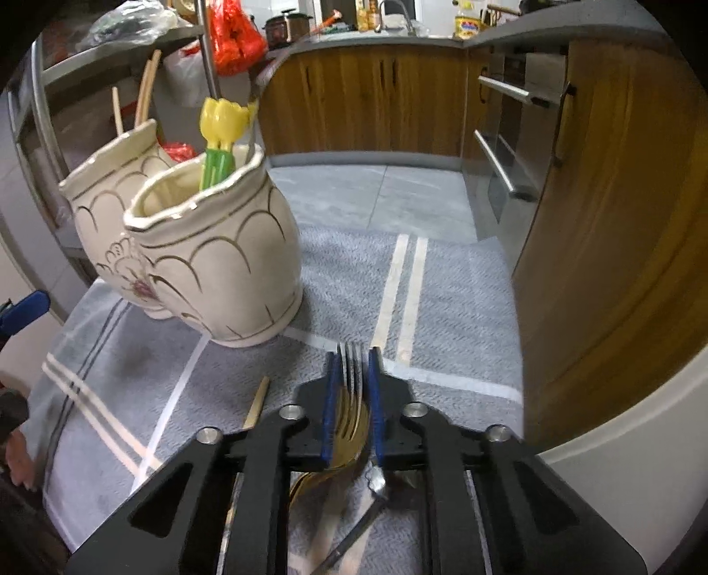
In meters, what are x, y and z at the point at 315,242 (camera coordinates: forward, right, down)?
(0.207, -0.030, -0.039)

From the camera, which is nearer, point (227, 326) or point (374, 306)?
point (227, 326)

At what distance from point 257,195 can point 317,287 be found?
84 mm

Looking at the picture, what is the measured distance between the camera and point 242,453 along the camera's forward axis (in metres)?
0.064

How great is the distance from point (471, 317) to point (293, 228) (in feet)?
0.382

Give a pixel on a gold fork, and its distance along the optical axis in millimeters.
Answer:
[352, 398], 121 millimeters

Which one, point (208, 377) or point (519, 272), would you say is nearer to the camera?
point (208, 377)

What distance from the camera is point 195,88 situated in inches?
27.24

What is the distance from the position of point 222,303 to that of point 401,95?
146.7 centimetres

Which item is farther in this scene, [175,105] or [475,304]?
[175,105]

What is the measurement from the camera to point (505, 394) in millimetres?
122

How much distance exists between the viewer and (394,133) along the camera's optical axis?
4.276 ft

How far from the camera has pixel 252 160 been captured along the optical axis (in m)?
0.105

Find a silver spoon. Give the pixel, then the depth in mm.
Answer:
(376, 480), 100 mm

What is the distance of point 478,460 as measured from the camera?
0.062 meters

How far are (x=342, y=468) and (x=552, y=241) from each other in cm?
45.3

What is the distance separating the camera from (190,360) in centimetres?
15.2

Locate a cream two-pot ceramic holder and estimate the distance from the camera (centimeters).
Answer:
(213, 266), 10.5 centimeters

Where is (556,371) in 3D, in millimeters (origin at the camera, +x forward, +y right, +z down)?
(309, 296, 115)

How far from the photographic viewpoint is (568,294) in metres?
0.306
